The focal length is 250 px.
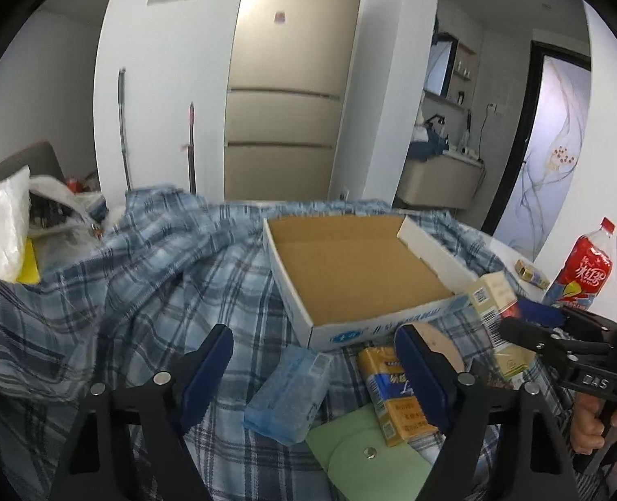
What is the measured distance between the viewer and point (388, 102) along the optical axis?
111.4 centimetres

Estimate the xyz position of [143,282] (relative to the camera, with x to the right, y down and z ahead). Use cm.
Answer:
(-17.4, 3.1, 22.1)

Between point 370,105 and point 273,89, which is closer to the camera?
point 273,89

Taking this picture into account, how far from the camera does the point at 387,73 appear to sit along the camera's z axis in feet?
3.385

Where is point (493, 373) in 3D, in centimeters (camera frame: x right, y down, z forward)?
(20.7, 13.5, 19.7)

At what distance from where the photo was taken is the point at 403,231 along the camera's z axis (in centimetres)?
40.3

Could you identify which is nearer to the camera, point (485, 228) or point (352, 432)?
point (352, 432)

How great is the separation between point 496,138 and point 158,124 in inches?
98.10

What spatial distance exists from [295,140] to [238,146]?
0.836 ft

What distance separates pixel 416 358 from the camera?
82mm

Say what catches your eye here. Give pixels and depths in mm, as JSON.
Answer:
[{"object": "blue tissue packet", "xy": [288, 393], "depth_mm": 148}, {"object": "plaid cloth", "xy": [131, 295], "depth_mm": 202}]

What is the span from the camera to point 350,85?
1.394 meters

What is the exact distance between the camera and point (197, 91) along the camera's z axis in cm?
114.9

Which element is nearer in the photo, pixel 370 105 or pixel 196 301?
pixel 196 301

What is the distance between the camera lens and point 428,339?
209 millimetres

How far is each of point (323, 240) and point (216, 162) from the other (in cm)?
136.6

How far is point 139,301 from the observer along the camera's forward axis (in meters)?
0.201

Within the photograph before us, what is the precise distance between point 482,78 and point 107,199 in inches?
124.69
